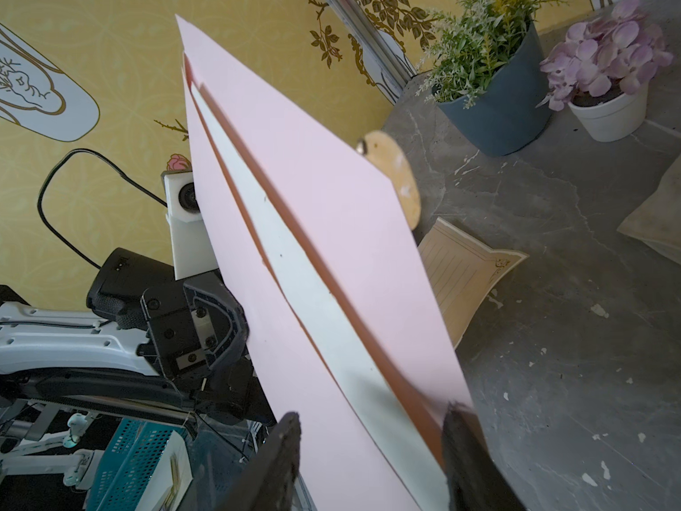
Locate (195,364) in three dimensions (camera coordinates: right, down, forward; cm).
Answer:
(-10.8, 7.7, 23.4)

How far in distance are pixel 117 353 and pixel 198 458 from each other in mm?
461

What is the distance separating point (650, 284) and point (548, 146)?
0.682 ft

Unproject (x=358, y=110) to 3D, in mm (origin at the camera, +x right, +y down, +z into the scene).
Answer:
(52, -365, 805)

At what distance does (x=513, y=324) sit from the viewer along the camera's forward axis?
12.01 inches

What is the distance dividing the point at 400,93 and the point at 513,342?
73.9 cm

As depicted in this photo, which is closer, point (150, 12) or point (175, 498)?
point (150, 12)

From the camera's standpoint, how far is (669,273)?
0.749 feet

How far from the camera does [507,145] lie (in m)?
0.398

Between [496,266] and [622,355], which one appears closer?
[622,355]

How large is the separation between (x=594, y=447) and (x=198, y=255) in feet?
1.107

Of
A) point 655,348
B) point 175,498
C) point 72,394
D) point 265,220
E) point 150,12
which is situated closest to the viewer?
point 265,220

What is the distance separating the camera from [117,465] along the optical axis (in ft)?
2.764

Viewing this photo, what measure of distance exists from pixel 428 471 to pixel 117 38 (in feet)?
2.522

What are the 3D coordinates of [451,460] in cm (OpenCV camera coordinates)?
(3.0, 5.1, 7.8)

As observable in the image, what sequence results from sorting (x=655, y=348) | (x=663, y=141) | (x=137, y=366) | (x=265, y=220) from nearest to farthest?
(x=265, y=220)
(x=655, y=348)
(x=663, y=141)
(x=137, y=366)

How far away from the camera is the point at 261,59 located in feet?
2.229

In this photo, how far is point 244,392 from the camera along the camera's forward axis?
475 millimetres

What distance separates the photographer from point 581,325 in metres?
0.259

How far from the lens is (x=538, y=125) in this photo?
0.377 metres

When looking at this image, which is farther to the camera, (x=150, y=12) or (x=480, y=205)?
(x=150, y=12)

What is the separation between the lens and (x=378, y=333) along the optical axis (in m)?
0.092

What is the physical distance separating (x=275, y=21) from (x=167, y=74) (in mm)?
252
